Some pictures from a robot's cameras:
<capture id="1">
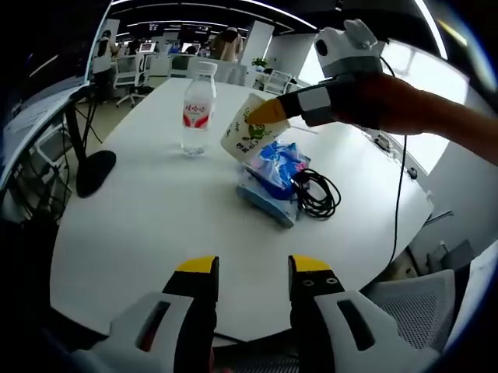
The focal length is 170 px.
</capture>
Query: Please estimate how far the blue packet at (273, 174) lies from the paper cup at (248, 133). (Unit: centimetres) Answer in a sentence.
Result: The straight-line distance between the blue packet at (273, 174) and the paper cup at (248, 133) is 9.9 cm.
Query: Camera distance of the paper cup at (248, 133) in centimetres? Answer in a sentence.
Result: In camera coordinates, the paper cup at (248, 133) has a depth of 19.2 cm.
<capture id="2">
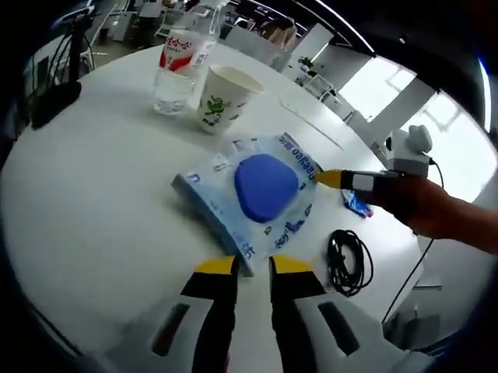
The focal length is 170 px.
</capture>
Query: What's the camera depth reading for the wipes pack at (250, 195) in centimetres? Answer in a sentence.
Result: In camera coordinates, the wipes pack at (250, 195) has a depth of 16.5 cm.
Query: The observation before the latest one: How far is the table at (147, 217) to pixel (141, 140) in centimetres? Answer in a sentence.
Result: A string stretched from the table at (147, 217) to pixel (141, 140) would measure 20.0 cm.
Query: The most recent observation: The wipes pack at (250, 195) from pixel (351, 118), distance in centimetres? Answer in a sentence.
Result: As the crow flies, the wipes pack at (250, 195) to pixel (351, 118) is 158.2 cm.
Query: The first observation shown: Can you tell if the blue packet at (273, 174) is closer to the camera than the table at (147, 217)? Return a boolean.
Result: false
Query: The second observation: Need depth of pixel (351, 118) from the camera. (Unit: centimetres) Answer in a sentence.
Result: The distance from the camera to pixel (351, 118) is 127.0 cm.
